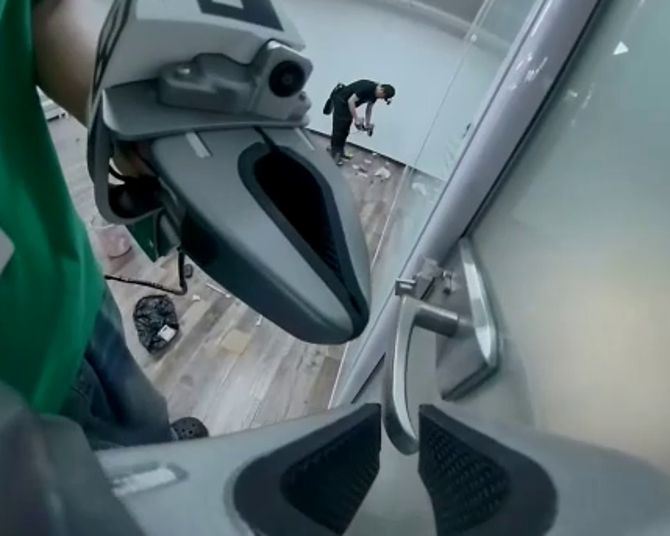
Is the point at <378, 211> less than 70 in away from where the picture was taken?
No
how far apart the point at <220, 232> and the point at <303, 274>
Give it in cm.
3.9 cm
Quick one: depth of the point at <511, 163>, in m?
0.189 m
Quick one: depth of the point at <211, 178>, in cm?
10.3 cm
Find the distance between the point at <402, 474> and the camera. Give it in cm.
20.1 cm
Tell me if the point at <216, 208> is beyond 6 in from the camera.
No
